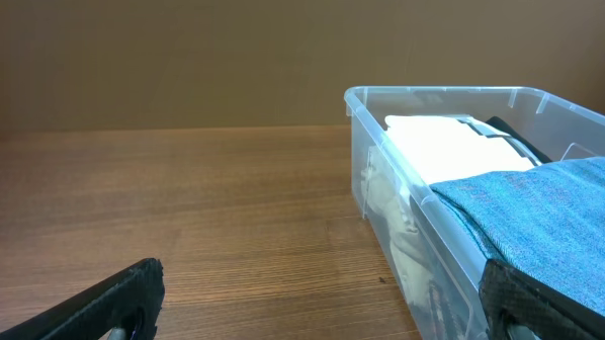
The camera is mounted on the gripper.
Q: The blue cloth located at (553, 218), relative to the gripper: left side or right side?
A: right
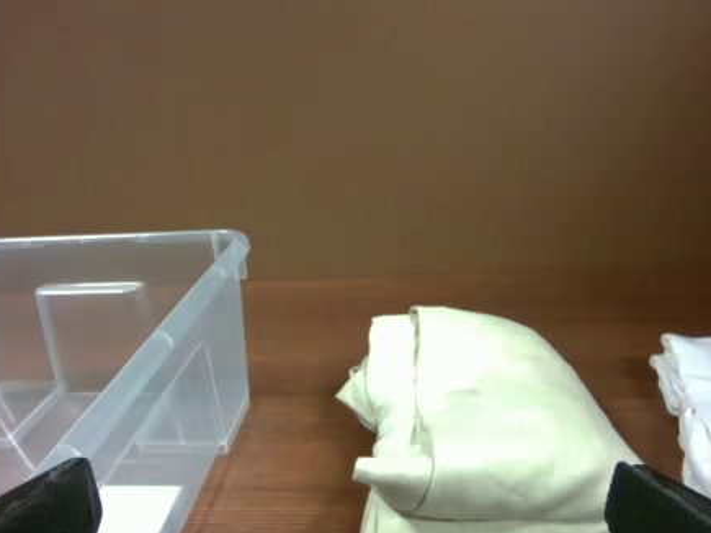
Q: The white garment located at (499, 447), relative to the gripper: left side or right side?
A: right
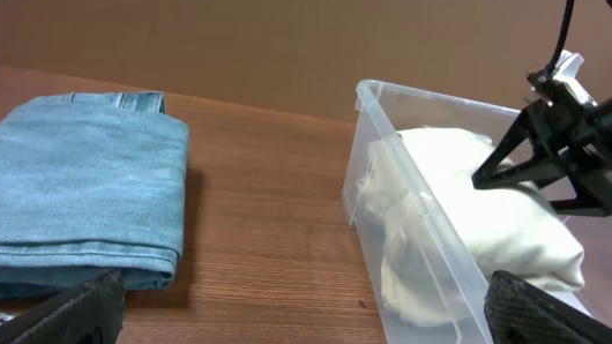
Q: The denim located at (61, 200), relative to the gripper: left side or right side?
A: left
